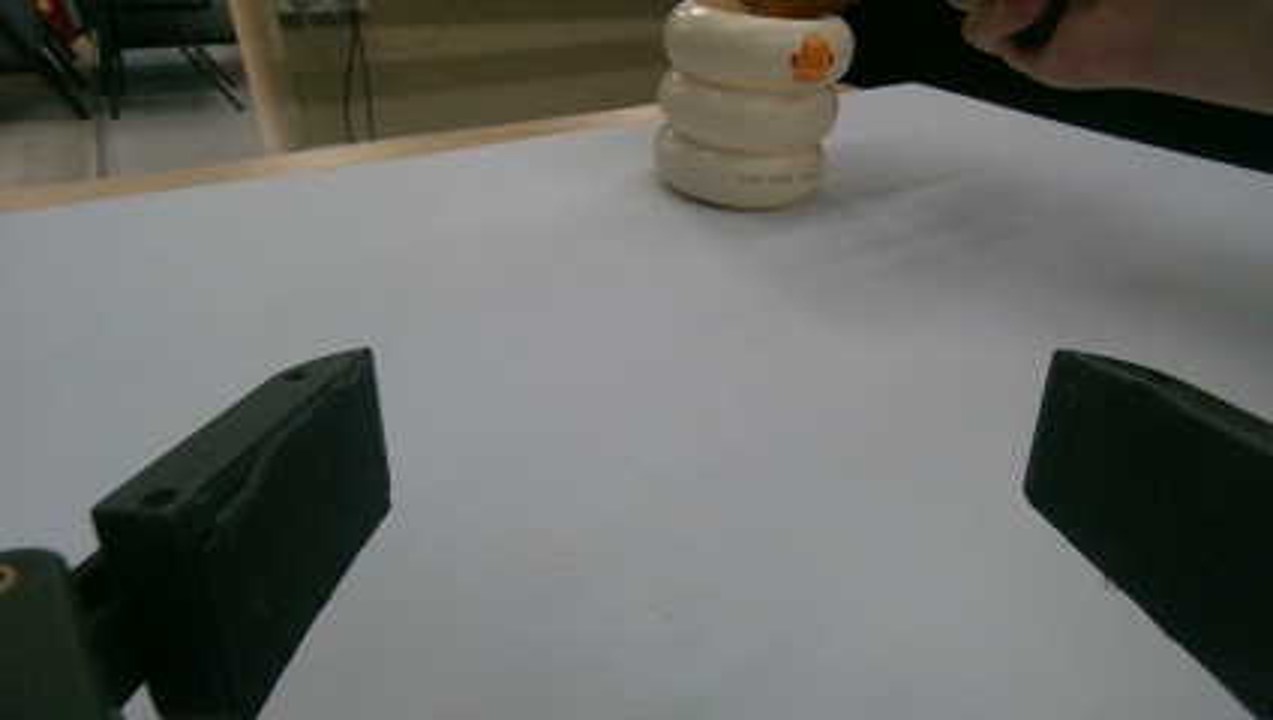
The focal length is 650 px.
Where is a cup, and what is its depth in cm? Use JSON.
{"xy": [752, 121], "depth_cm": 34.4}
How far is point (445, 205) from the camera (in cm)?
35.8
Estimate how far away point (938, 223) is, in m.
0.384
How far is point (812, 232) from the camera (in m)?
0.362
